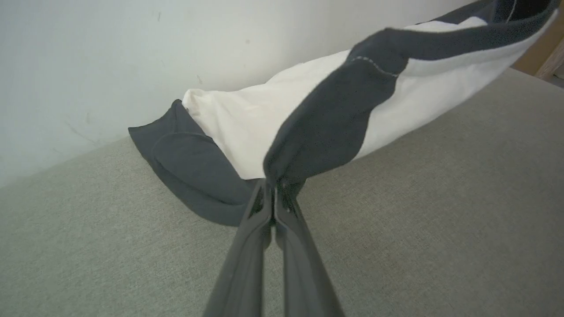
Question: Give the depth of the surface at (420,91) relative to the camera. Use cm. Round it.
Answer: About 11 centimetres from the camera.

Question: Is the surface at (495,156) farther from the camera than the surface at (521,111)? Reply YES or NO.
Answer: NO

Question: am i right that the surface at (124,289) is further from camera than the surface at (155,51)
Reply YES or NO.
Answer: NO

